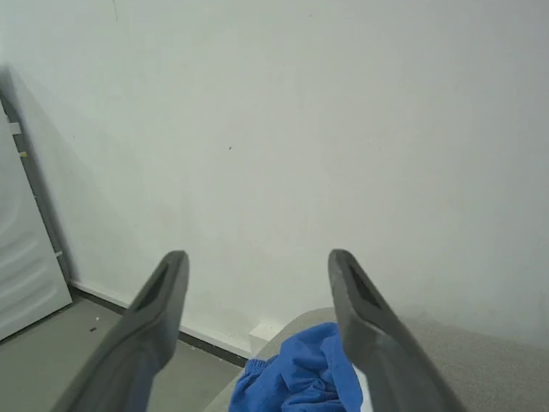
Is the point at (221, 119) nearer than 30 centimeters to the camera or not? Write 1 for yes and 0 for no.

0

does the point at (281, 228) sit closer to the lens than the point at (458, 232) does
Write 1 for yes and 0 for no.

0

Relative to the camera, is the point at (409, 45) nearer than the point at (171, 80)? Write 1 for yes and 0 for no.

1

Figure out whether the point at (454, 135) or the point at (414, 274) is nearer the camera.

The point at (454, 135).

